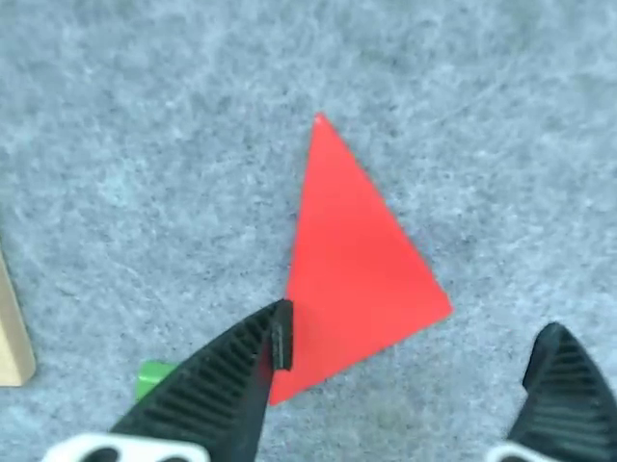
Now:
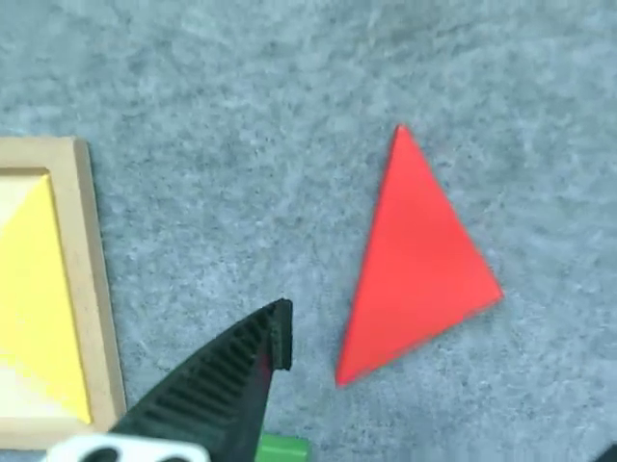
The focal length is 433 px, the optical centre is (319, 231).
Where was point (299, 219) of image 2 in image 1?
[226, 101]
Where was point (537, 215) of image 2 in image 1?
[548, 102]
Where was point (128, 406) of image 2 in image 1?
[30, 337]
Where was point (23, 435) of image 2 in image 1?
out of view
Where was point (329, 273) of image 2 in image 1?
[269, 178]
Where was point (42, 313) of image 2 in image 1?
out of view
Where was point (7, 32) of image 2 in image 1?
out of view
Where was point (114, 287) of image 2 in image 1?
out of view
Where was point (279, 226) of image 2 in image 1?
[199, 110]
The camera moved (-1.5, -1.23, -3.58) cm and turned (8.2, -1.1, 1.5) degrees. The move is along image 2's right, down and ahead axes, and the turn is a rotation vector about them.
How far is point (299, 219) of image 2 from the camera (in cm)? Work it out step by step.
Match in image 1: (226, 101)
Lens distortion: small
With the camera's turn undone = (226, 101) rotated by (-8.2, 1.1, -1.5) degrees = (235, 169)
Disparity in x = 235 - 299 = -64 px
Pixels from centre = 235 - 319 = -84 px
Depth = (focal length · move right - pixels from centre · move ahead) / disparity = (433 · (-1.5) - (-84) · (-3.58)) / (-64) = (-649.5 - 300.72) / (-64) = -950.22 / (-64) = 14.8 cm
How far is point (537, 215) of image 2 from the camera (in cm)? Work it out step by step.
Match in image 1: (548, 102)
Lens distortion: small
With the camera's turn undone = (548, 102) rotated by (-8.2, 1.1, -1.5) degrees = (549, 160)
Disparity in y = 160 - 215 = -55 px
Pixels from centre = 160 - 231 = -71 px
Depth = (focal length · move down - pixels from centre · move ahead) / disparity = (433 · (-1.23) - (-71) · (-3.58)) / (-55) = (-532.59 - 254.18) / (-55) = -786.77 / (-55) = 14.3 cm
